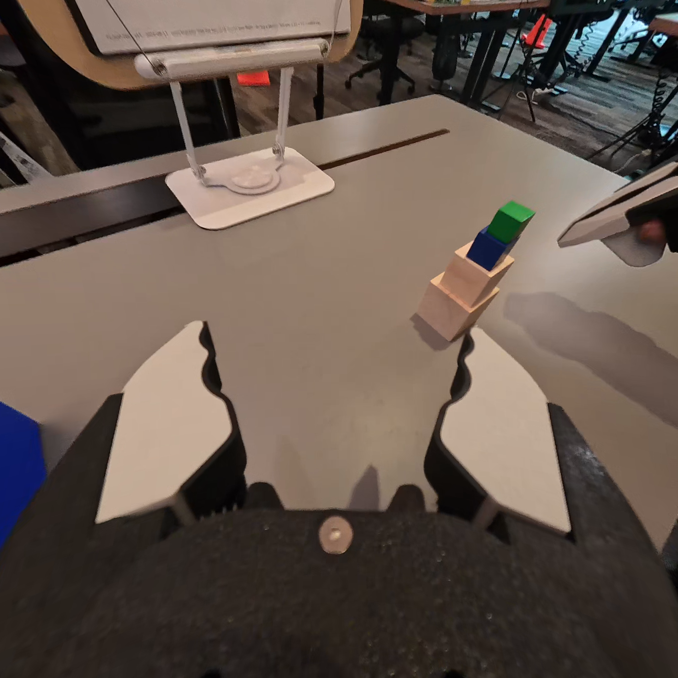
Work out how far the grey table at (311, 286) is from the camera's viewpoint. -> 0.338 metres.
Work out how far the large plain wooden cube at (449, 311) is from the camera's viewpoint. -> 0.283 metres.
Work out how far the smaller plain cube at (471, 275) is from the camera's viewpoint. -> 0.250 metres.
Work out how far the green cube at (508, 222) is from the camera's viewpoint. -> 0.212 metres.
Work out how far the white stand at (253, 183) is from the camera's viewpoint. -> 0.432 metres.
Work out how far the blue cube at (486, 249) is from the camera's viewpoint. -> 0.233 metres.
